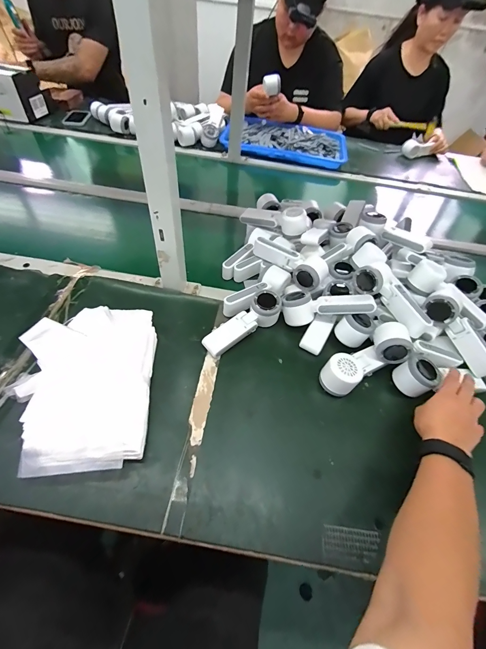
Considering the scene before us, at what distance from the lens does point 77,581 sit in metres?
0.546

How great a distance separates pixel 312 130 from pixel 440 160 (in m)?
0.573

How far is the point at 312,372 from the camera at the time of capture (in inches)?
21.17

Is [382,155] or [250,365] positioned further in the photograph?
[382,155]

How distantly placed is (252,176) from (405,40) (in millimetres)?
877

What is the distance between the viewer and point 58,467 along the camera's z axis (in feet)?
1.273

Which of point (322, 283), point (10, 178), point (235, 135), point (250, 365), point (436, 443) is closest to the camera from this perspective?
point (436, 443)

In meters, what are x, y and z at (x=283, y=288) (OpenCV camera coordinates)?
(0.085, -0.076, 0.625)

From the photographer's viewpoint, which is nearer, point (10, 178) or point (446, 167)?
point (10, 178)

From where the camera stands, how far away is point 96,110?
1145 mm

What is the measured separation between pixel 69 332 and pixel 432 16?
66.69 inches

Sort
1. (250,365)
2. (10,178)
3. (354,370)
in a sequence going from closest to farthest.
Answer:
(354,370)
(250,365)
(10,178)

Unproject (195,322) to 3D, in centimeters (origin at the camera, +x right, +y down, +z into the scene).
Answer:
(-9.3, -0.4, 57.2)

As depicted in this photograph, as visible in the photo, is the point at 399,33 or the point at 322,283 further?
the point at 399,33

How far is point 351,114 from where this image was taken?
1381 millimetres

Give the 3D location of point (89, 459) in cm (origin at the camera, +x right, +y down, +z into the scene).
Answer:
(-20.3, 17.8, 39.0)

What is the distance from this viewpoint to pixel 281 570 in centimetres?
98.1

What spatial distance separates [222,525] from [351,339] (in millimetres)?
375

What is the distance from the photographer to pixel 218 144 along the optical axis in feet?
3.564

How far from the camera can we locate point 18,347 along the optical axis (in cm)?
50.8

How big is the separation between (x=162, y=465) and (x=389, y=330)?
0.428 meters

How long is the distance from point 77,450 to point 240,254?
48.0 centimetres

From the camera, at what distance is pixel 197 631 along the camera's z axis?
0.463m
